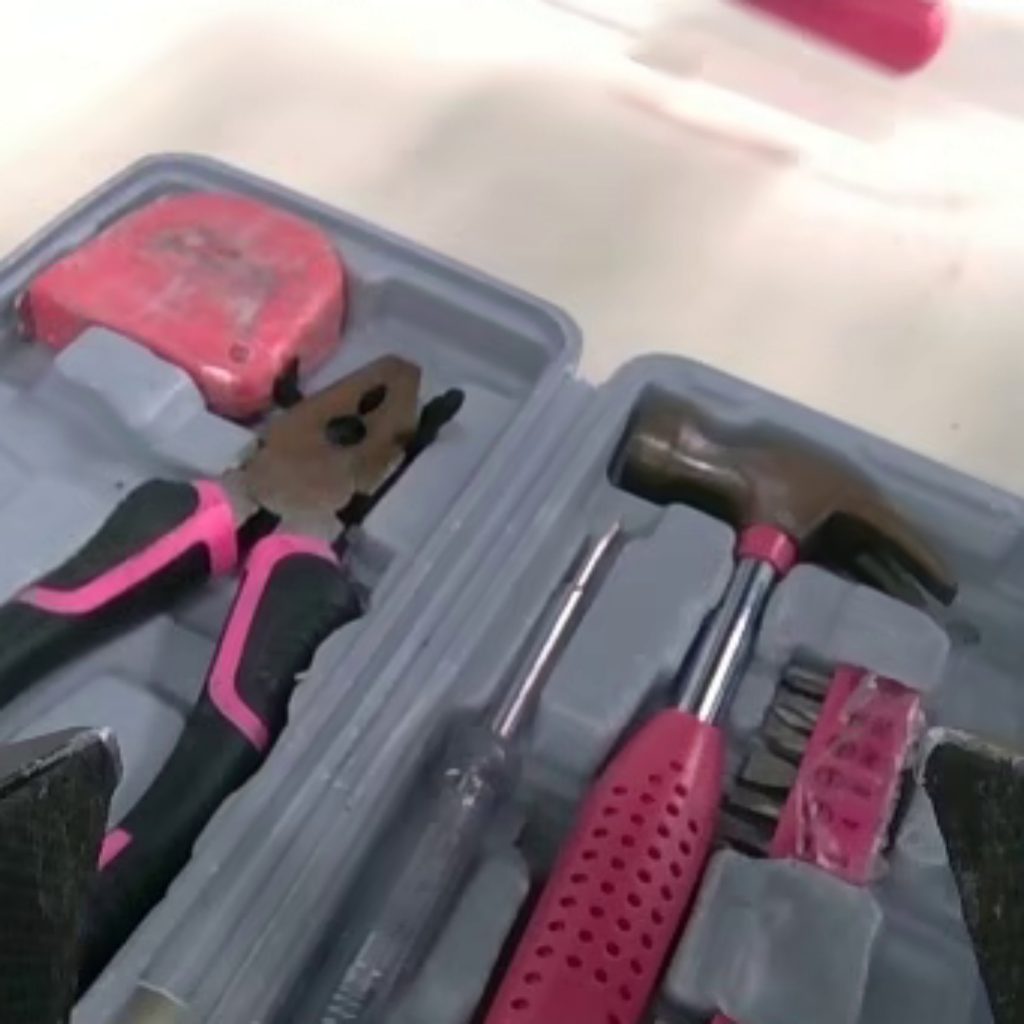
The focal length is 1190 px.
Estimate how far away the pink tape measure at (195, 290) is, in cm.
26.1
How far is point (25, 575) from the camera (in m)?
0.217
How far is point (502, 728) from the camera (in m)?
0.208
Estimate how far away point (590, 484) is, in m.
0.245
